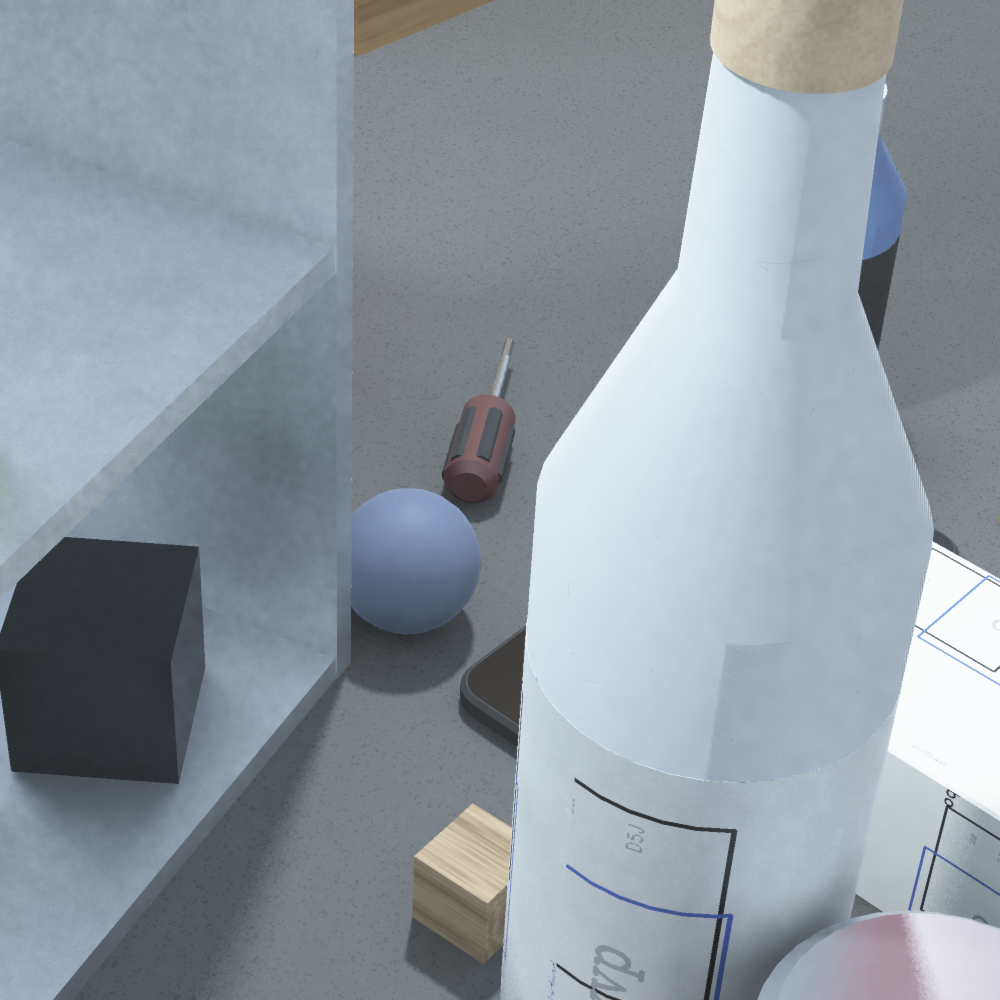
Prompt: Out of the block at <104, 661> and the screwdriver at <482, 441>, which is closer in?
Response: block

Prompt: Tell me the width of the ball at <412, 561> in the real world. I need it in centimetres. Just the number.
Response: 3.8

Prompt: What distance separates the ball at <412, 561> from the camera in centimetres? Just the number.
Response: 64.2

